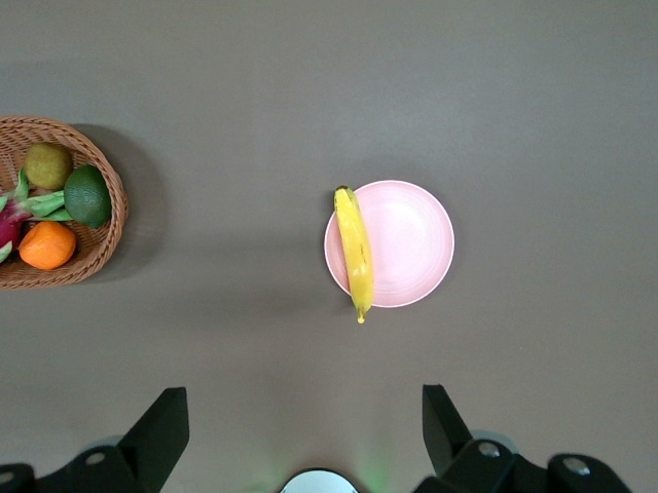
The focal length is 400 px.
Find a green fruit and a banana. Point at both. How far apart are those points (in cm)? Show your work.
Green fruit: pixel (87, 202), depth ≈ 55.5 cm
Banana: pixel (355, 240), depth ≈ 57.1 cm
Gap in the image plane ≈ 38.0 cm
Depth gap = 57.1 − 55.5 = 1.6 cm
Total distance = √(gap in the image plane² + depth gap²) = √(38.0² + 1.6²) = 38.0 cm
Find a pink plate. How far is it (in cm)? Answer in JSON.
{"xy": [407, 223], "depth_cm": 61.5}
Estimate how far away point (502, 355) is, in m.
0.652
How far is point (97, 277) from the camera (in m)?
0.654
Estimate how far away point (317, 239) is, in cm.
63.0
